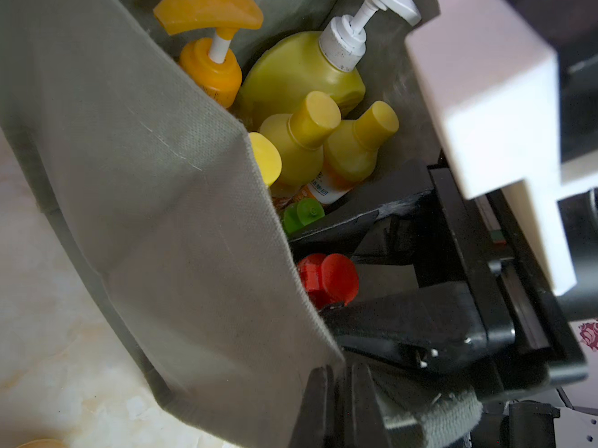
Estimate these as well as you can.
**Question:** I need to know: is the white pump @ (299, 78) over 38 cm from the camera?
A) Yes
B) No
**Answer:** B

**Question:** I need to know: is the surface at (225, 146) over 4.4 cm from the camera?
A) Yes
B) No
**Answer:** A

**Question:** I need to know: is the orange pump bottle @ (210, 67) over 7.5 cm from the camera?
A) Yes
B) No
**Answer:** A

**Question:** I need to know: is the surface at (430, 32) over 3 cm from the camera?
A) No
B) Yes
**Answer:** B

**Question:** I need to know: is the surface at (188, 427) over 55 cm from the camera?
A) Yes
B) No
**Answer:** B

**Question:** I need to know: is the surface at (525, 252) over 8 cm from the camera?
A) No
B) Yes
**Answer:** B

